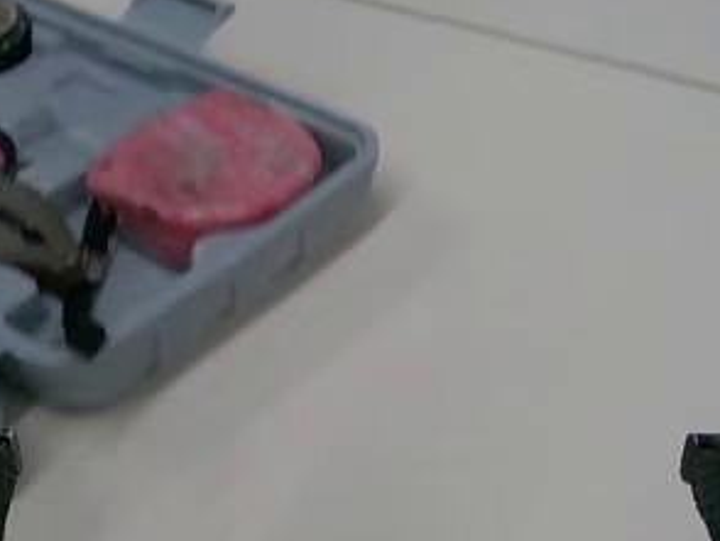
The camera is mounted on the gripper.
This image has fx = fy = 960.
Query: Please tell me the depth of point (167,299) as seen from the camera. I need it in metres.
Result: ~0.216 m
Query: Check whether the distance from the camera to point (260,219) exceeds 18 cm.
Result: Yes
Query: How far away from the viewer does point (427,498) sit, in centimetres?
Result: ~19.3 cm
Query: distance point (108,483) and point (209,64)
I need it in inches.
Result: ~5.7 in
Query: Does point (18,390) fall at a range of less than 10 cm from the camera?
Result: No
